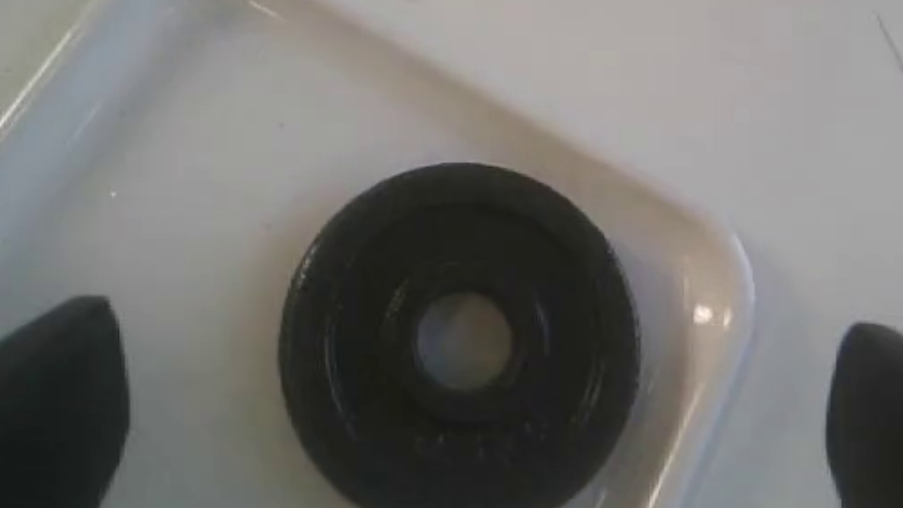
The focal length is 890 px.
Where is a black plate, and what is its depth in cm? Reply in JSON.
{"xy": [458, 346], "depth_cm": 23.3}
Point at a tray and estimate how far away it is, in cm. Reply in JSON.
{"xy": [198, 138], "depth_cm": 24.9}
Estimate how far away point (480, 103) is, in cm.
26.2
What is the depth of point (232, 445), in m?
0.23
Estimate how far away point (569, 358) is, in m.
0.23
